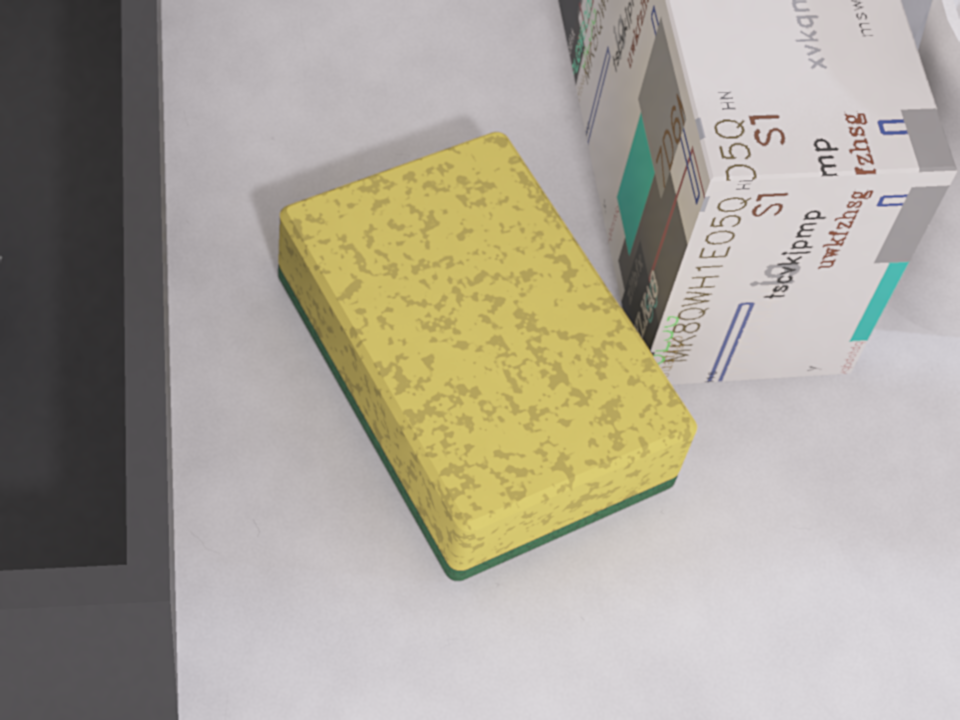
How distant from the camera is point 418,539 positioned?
0.504 meters

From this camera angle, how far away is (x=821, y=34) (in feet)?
1.587

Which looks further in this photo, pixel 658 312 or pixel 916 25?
pixel 916 25

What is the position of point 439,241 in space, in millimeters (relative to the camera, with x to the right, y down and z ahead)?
(-11, -32, 516)

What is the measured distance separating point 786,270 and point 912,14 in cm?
13.5

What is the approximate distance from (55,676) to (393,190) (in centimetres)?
16.7

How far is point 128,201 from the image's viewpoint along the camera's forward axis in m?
0.460

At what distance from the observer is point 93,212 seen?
1.786 ft

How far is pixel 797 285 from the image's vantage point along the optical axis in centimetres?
50.1

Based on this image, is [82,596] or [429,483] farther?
[429,483]

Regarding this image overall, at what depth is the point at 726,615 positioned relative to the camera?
0.502m

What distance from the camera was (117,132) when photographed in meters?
0.561

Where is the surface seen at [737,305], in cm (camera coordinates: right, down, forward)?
(6.9, -1.5, 50.6)

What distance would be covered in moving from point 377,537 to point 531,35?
186mm

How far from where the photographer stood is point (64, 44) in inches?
22.68

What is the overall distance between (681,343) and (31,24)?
22.4cm

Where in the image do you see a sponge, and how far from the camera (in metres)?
(481,353), 0.499 metres

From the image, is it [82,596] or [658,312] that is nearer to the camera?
[82,596]
